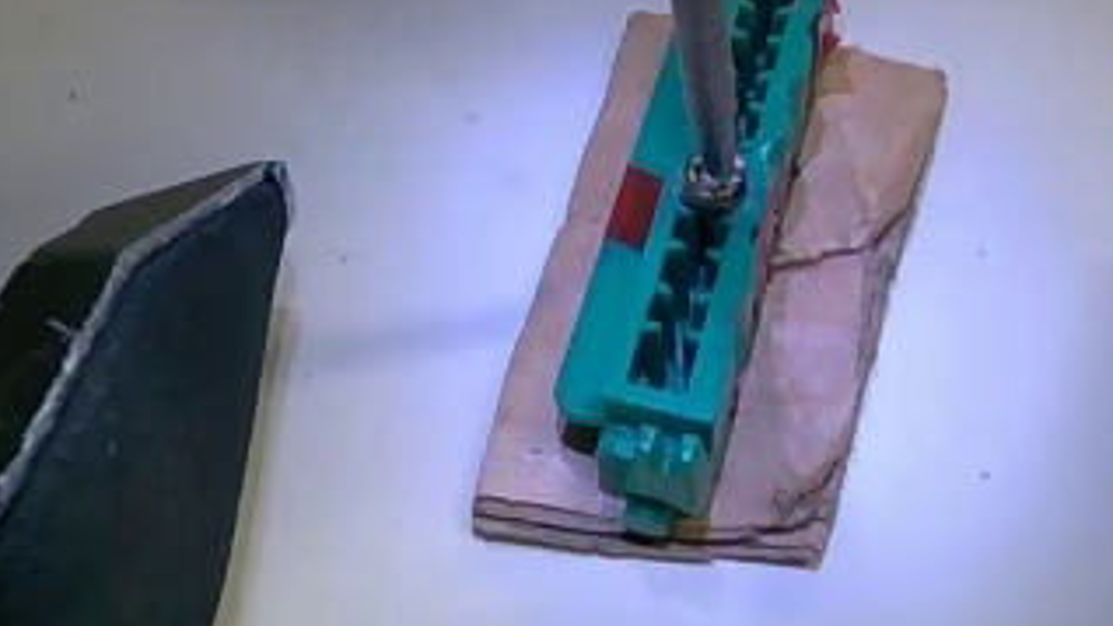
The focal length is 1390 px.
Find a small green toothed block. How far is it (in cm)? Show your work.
Location: (666, 319)
Endpoints: (609, 216), (769, 255)
Span in the image = √((769 − 609)² + (255 − 216)²) = 165 px
Real span ≈ 1.2 cm
Depth = focal length × real span / span in the image = 1390 × 1.2 / 165 = 10.1 cm
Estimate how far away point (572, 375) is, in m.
0.097
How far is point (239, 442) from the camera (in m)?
0.095
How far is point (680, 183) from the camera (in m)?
0.103
